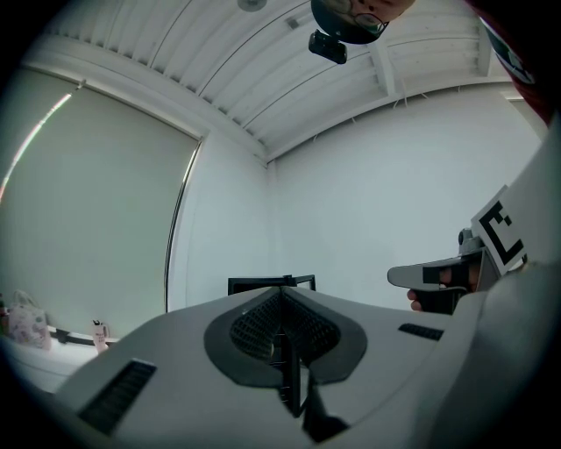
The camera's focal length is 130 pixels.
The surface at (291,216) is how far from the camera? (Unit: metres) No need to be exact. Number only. 1.7
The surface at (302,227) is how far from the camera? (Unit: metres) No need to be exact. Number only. 1.5
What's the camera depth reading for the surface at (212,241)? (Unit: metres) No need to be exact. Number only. 1.1
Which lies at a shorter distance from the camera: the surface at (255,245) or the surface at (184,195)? surface at (184,195)
